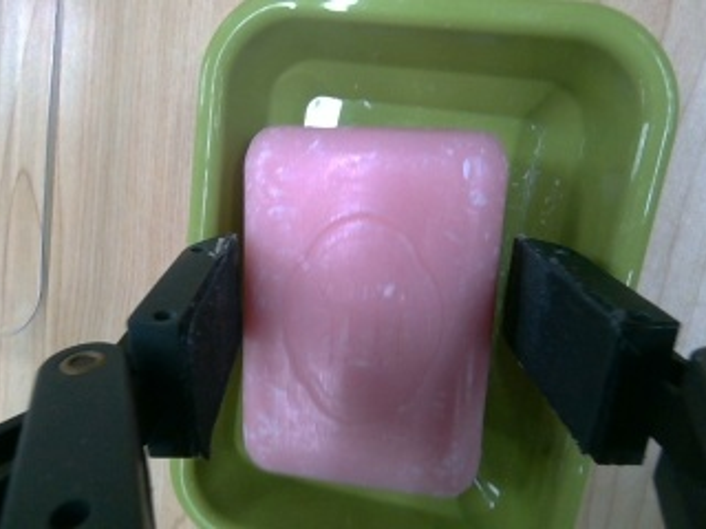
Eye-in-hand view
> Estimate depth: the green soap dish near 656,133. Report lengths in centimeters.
The depth is 8.8 cm.
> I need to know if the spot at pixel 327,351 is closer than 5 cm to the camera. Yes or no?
No.
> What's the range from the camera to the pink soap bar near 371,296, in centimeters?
7.9 cm, roughly.
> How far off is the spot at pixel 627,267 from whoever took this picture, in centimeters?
It's roughly 8.7 cm from the lens.
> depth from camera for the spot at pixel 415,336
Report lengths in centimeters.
About 7.9 cm from the camera.
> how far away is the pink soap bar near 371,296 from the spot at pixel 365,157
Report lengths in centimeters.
Around 2.2 cm.
